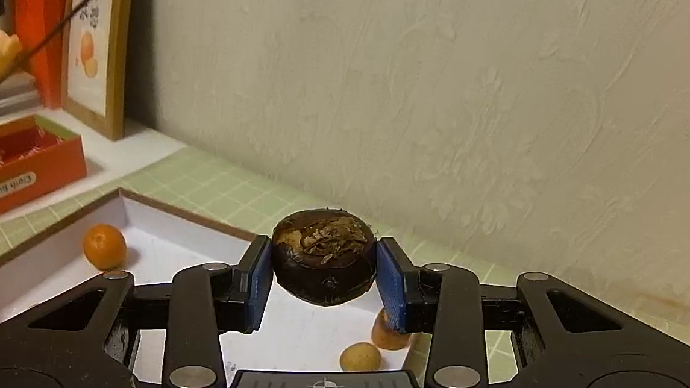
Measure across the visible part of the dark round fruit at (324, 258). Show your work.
Actual span: about 3.2 cm
Endpoints: (324, 209), (324, 306)
Span in pixels = 306 - 209 = 97 px
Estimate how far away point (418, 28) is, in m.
0.430
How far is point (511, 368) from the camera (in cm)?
29.4
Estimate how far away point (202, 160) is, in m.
0.615
